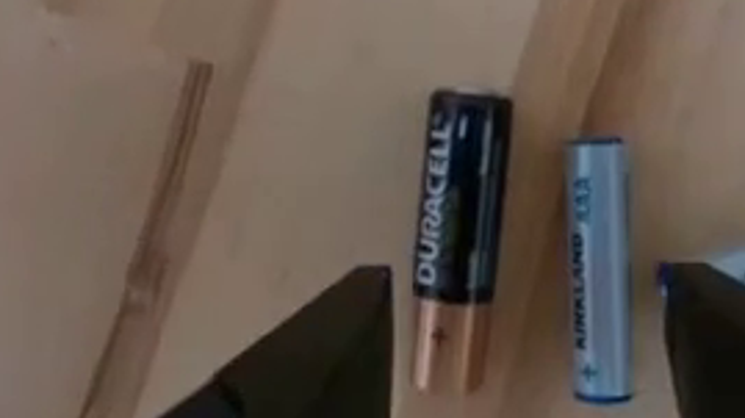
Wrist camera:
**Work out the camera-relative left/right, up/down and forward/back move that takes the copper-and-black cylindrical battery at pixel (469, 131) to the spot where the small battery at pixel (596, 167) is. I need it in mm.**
20 mm right, then 6 mm down, then 2 mm forward

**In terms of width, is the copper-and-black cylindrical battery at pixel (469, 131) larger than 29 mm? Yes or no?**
no

